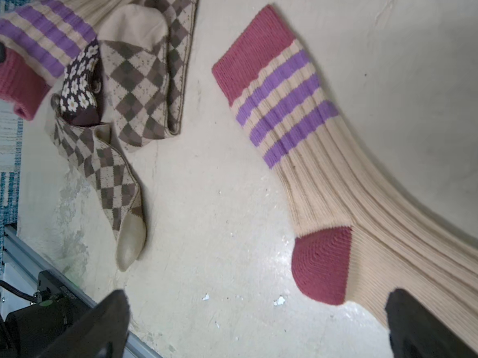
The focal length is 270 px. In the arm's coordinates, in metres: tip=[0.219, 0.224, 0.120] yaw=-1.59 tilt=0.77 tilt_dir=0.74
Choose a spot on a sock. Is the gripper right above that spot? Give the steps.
Sock: pixel (372, 246)
Where the gripper would land: (343, 249)
Error right in the image ~ 0.015 m
Error up in the image ~ 0.001 m
Image right, in the arm's axes = (cos(yaw), sin(yaw)) = (cos(-1.59), sin(-1.59)) = (-0.019, -1.000)
Image up, in the arm's axes = (-sin(yaw), cos(yaw)) = (1.000, -0.019)
Move = error right * image right + error up * image up = 0.015 * (-0.019, -1.000) + 0.001 * (1.000, -0.019) = (0.001, -0.015) m
Goal = tip + move = (0.219, 0.224) + (0.001, -0.015) = (0.220, 0.209) m
Distance to move = sqrt(0.001**2 + (-0.015)**2) = 0.015 m
Lined up (within 0.02 m)? 0.015 < 0.02, so yes
